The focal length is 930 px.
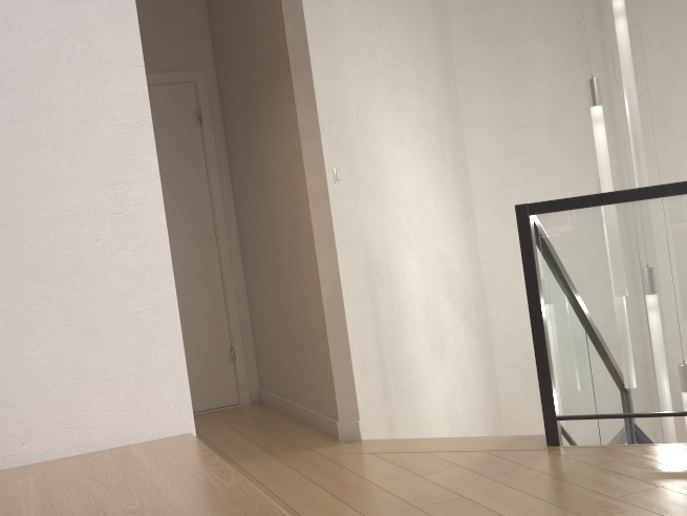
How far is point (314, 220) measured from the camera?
444cm

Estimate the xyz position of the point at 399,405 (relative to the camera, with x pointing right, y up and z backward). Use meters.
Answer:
(0.29, -0.77, -4.87)

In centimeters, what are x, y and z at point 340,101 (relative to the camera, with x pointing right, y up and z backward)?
(-2, 78, -464)

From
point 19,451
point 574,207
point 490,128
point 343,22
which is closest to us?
point 19,451

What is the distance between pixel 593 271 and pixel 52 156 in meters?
2.96

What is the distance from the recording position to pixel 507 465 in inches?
144

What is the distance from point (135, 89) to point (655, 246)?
2.89 metres

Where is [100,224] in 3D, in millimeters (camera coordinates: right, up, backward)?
(-300, 41, -1138)

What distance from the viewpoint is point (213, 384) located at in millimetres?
5800

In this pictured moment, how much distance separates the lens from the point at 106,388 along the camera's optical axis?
1136mm

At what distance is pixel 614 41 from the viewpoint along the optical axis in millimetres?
6717

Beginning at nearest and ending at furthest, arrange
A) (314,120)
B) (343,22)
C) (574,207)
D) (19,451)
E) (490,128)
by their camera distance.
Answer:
1. (19,451)
2. (574,207)
3. (314,120)
4. (343,22)
5. (490,128)

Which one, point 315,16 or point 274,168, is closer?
point 315,16

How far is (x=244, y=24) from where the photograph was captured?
5076mm

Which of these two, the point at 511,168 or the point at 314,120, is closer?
the point at 314,120

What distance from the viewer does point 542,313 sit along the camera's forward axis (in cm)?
383

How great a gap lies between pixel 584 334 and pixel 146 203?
9.57 feet

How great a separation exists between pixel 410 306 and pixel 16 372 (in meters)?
4.15

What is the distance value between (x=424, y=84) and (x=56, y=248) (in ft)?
16.1

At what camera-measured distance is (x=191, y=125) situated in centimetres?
579

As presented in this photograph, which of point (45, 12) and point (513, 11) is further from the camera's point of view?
point (513, 11)

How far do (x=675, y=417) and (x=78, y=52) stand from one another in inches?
248

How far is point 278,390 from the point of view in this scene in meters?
5.47
